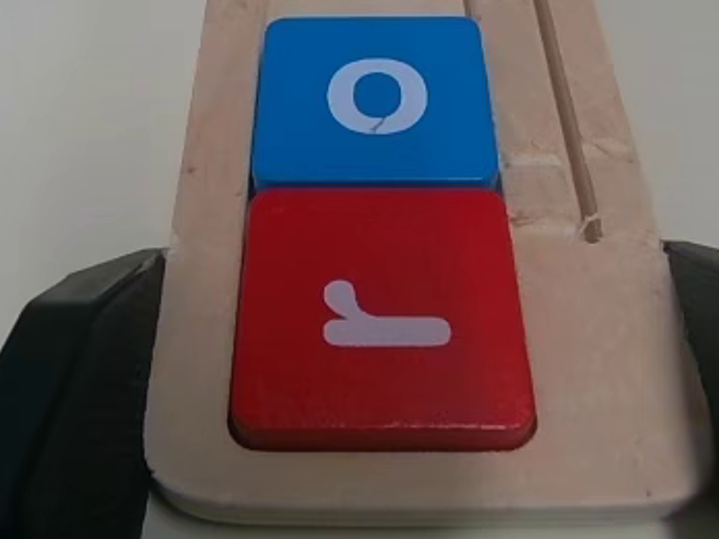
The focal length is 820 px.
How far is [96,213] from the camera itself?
0.374 ft

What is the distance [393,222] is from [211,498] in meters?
0.037

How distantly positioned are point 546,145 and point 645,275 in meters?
0.023

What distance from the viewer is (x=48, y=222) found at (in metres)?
0.113

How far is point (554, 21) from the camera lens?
12.5 cm

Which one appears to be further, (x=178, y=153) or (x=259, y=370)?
(x=178, y=153)

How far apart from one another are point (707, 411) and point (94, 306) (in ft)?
0.213

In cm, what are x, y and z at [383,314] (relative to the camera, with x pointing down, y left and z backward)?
(0.5, -0.3, -9.1)

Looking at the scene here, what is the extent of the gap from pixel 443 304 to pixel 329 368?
0.015 m

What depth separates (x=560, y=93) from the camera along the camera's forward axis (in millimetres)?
117

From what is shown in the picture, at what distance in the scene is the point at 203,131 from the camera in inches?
4.42

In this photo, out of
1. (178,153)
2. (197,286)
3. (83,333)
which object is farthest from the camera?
(178,153)

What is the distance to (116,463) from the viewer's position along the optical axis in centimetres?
8.2

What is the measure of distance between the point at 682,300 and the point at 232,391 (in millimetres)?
54

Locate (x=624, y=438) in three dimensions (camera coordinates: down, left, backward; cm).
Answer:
(1.8, -2.8, -8.8)

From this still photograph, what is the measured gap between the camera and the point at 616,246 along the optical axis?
0.101m

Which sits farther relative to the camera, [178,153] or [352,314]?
[178,153]

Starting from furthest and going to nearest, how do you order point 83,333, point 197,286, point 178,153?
1. point 178,153
2. point 197,286
3. point 83,333

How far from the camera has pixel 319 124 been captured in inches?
4.15

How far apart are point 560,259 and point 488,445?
0.087 feet

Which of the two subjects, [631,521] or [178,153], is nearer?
[631,521]

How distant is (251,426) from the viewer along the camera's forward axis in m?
0.085

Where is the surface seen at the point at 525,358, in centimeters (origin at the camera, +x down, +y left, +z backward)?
(0.9, -1.8, -8.9)
